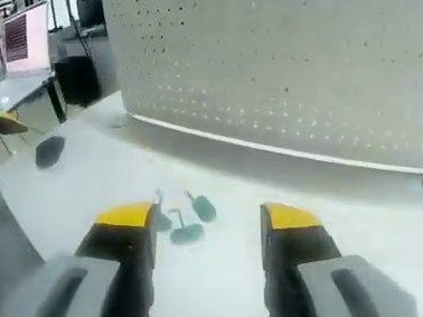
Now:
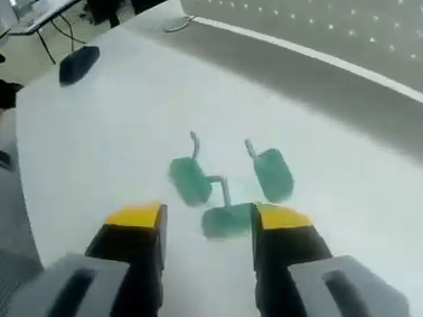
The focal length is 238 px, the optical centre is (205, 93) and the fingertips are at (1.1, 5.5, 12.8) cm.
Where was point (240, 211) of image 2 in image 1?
[190, 228]
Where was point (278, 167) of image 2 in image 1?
[207, 205]
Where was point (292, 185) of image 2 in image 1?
[215, 215]
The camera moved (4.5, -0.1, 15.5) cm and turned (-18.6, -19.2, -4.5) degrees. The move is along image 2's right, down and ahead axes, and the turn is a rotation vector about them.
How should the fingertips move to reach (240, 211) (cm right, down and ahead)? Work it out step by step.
Match in image 1: (190, 228)
Lens distortion: too large to triangulate
Depth ≈ 15.8 cm
Right of the camera ≈ 2.5 cm
Down from the camera ≈ 8.7 cm
From the fingertips = (right, down, depth) - fingertips = (2.5, 8.7, 15.8) - (1.1, 5.5, 12.8) = (1.4, 3.2, 3.0) cm
Would the fingertips close on that exact spot? no
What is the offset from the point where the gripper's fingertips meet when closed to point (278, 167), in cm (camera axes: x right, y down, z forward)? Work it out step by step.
Match in image 1: (207, 205)
Lens distortion: too large to triangulate
Depth ≈ 17.1 cm
Right of the camera ≈ 5.6 cm
Down from the camera ≈ 5.7 cm
From the fingertips = (right, down, depth) - fingertips = (5.6, 5.7, 17.1) - (1.1, 5.5, 12.8) = (4.5, 0.2, 4.3) cm
Would the fingertips close on that exact spot? no
